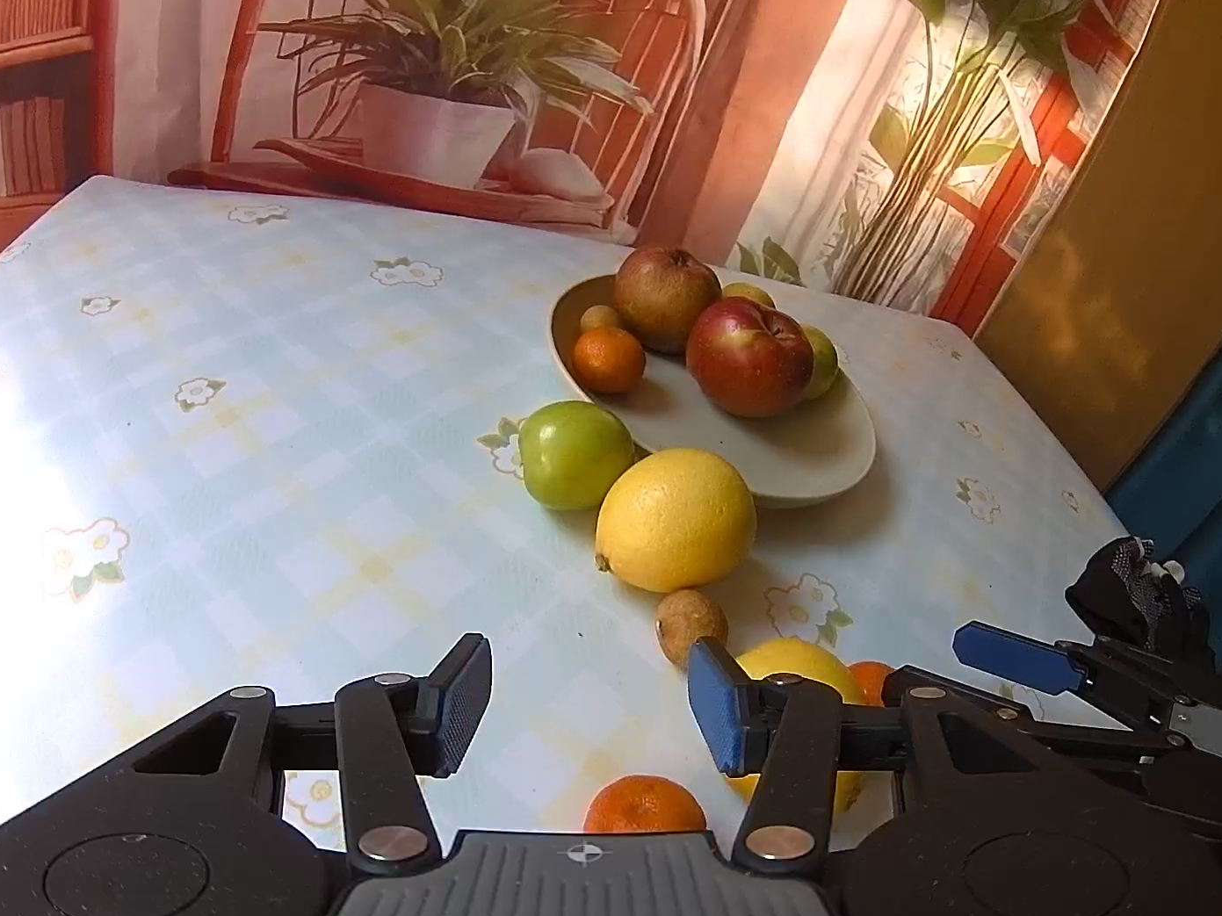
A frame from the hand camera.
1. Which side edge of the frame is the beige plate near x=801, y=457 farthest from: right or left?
left
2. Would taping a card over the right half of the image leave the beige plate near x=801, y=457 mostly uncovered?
no
